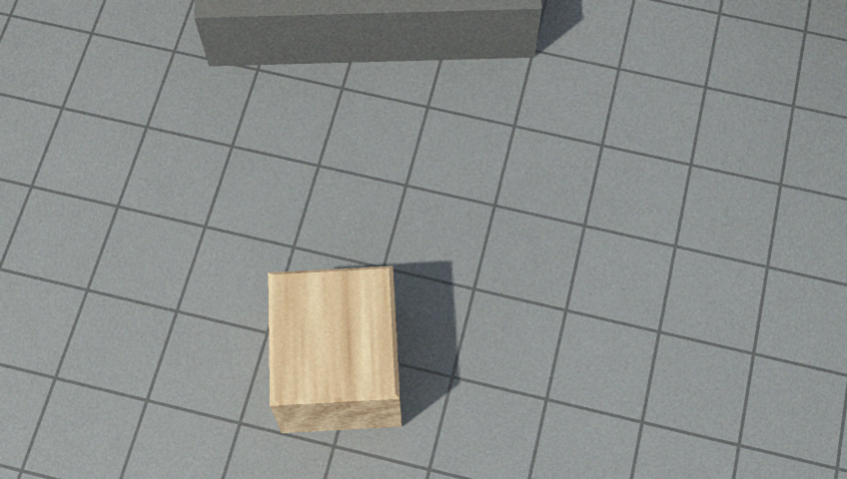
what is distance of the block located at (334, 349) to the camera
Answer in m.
0.340m
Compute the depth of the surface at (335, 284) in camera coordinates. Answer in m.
0.346m
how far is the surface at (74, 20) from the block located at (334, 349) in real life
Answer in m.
0.150m
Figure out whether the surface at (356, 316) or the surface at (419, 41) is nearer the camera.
the surface at (356, 316)
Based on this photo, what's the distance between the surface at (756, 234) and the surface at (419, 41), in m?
0.115m
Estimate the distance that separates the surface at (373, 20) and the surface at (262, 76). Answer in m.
0.043m
